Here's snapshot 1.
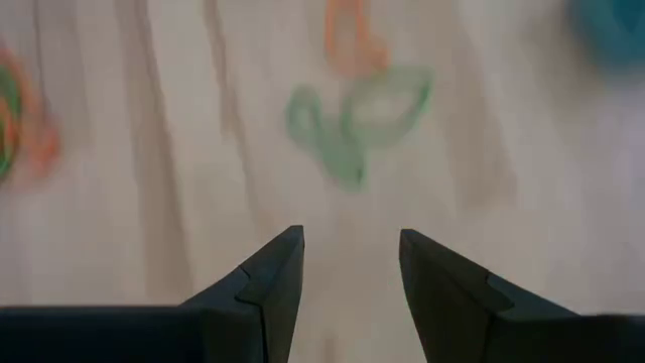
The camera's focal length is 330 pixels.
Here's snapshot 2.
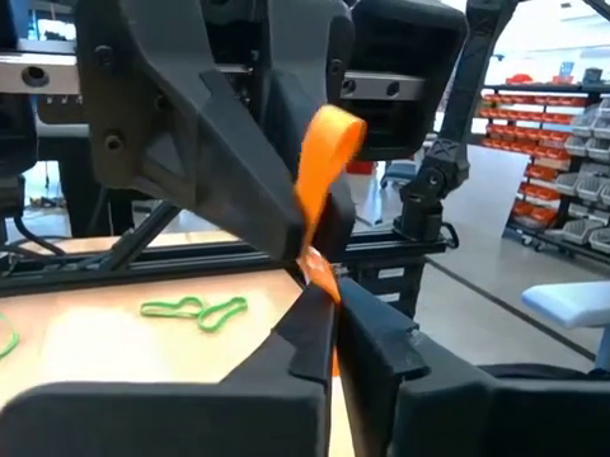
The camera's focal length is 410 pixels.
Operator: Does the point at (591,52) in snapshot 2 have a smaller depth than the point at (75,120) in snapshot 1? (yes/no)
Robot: no
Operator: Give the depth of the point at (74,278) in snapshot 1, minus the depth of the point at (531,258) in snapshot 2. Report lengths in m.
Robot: -2.802
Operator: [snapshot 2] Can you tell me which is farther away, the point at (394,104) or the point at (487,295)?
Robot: point at (487,295)
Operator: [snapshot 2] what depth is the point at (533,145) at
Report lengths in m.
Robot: 3.267
